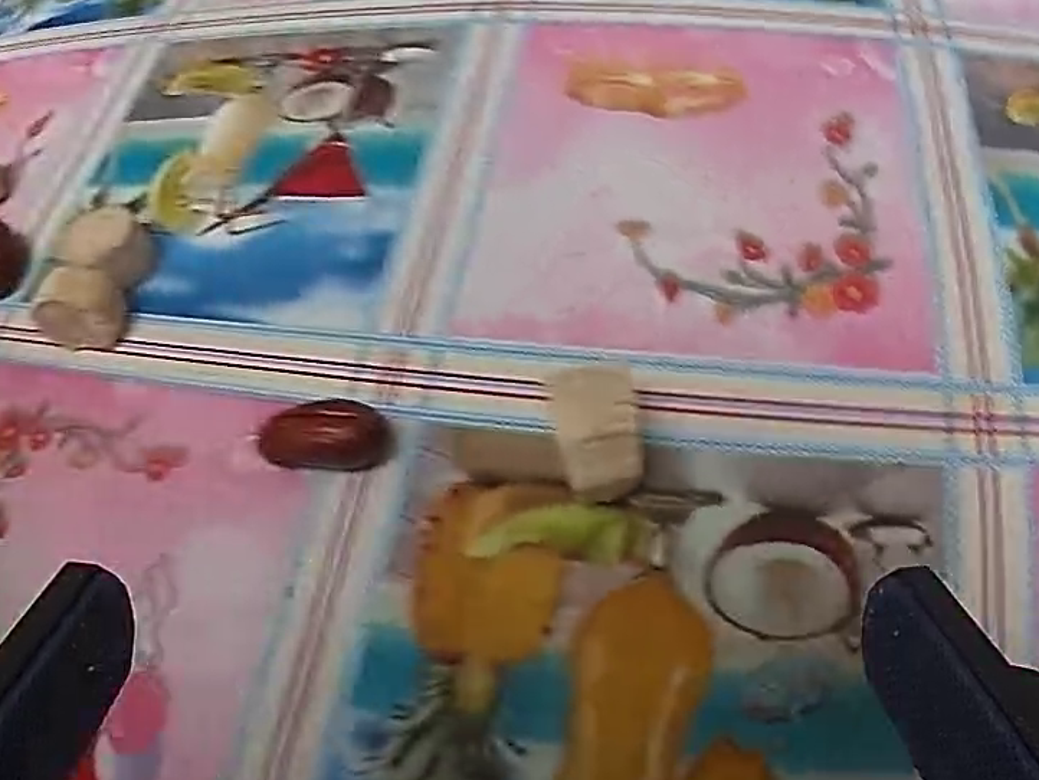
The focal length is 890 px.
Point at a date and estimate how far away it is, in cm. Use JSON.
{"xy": [325, 436], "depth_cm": 19.7}
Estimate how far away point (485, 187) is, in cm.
25.0
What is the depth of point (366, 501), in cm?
19.9
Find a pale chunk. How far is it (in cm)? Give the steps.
Pixel: (595, 432)
Opposite edges: (586, 368), (608, 500)
Size in the image = √((608 − 586)² + (500 − 368)²) = 134 px
True size ≈ 2.7 cm
Distance from the camera = focal length × true size ÷ size in the image = 890 × 2.7 ÷ 134 = 17.9 cm
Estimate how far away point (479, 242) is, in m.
0.239
